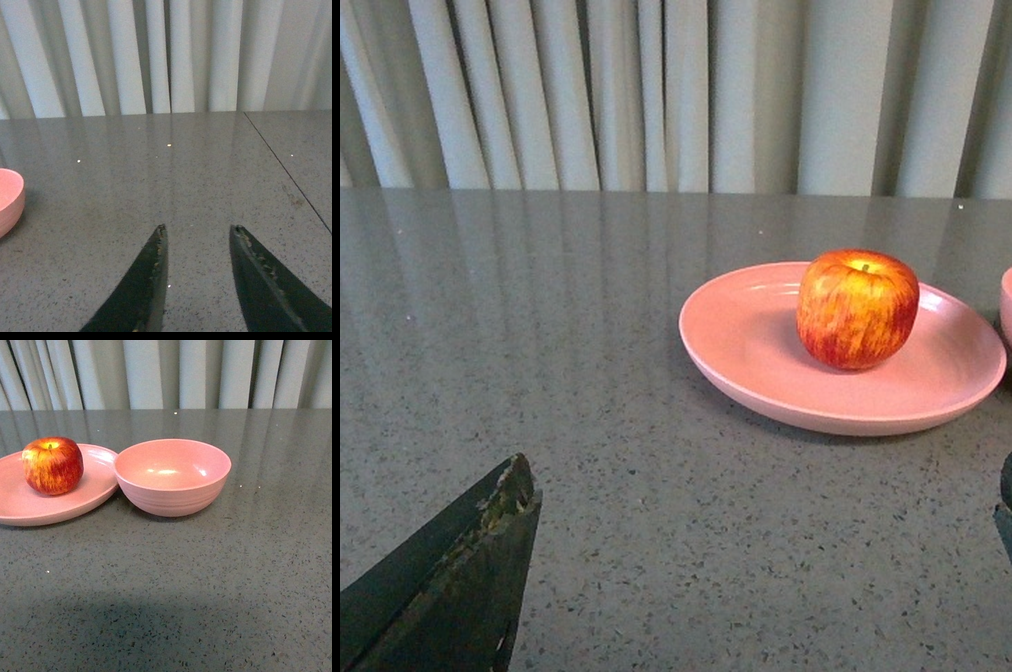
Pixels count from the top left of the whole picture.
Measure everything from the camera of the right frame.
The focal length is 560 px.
Operator: Range to the plate at pixel x=742, y=338?
A: 8.8 cm
B: 36.9 cm
C: 18.0 cm
Robot: B
Operator: Estimate how far the apple at pixel x=857, y=310 sits to the left or right of the gripper tips.
A: right 7.2 cm
B: left 7.2 cm
Robot: A
Operator: Tell me whether the jaws would still fall short of the apple at pixel x=857, y=310 once pushed 10 cm along their axis.
A: Yes
B: No
Robot: A
